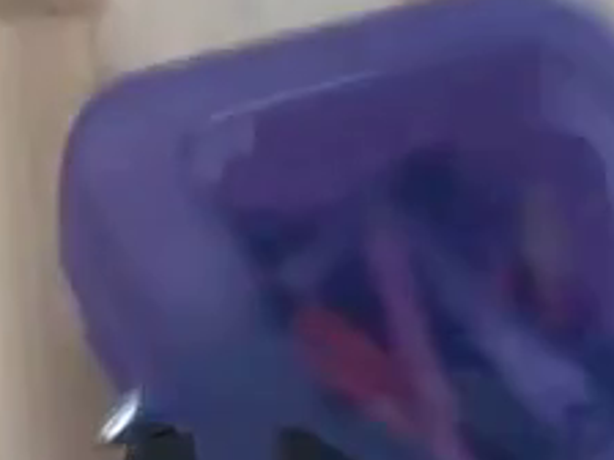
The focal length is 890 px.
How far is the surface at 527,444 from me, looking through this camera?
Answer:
19.7 centimetres
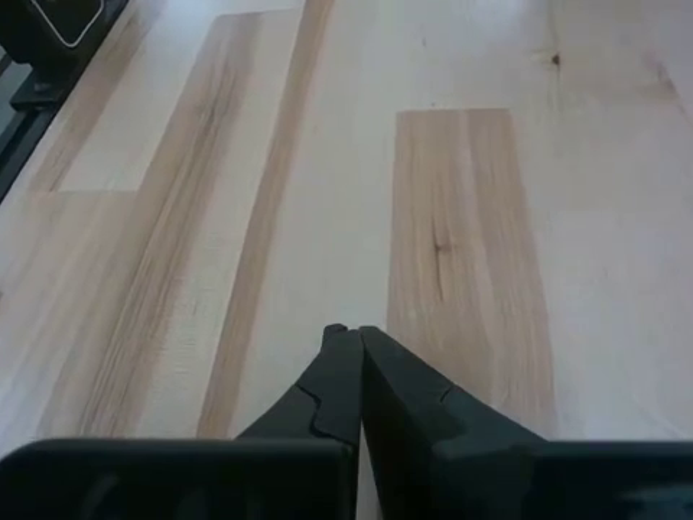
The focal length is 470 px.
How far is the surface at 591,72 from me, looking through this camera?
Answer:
16.9 centimetres
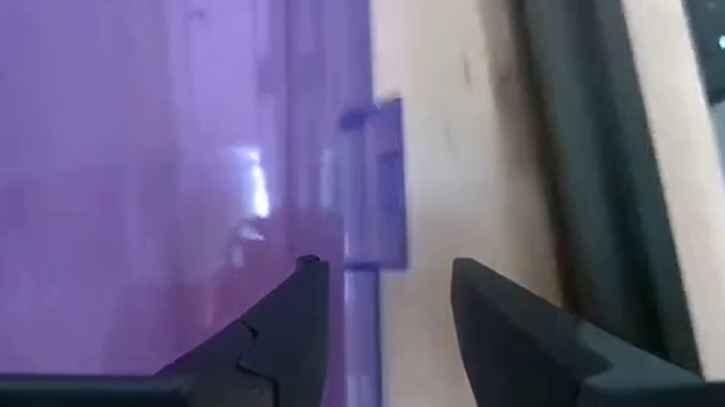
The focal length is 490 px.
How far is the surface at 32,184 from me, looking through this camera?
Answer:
12.9 centimetres
